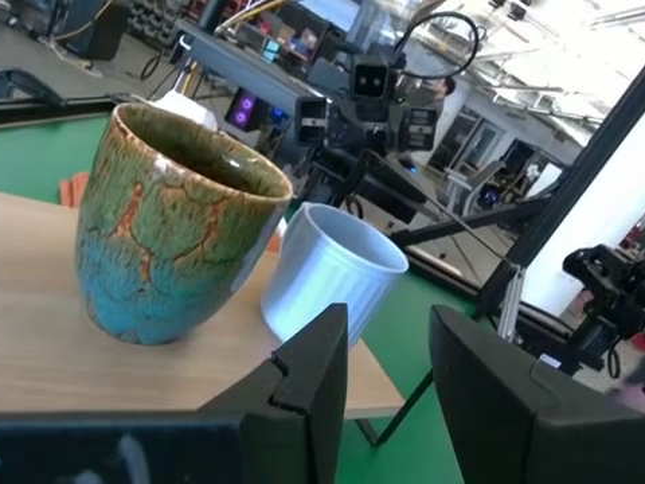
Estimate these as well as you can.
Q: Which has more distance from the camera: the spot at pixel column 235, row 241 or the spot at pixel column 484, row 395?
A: The spot at pixel column 235, row 241.
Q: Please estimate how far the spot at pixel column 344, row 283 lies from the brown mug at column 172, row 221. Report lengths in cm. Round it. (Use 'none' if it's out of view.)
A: 13 cm.
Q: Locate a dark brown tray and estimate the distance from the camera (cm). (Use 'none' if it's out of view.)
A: none
